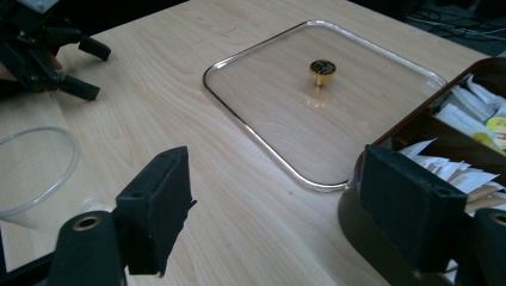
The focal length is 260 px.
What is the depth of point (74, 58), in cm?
41.4
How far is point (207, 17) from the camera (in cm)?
47.8
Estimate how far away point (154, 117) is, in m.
0.323
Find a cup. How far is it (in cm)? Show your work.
Location: (34, 187)
Edge pixels: (50, 126), (50, 232)
Apparent span = 232 - 126 = 106 px
Real span: about 7.6 cm
Depth = focal length * real span / apparent span = 260 * 7.6 / 106 = 18.6 cm
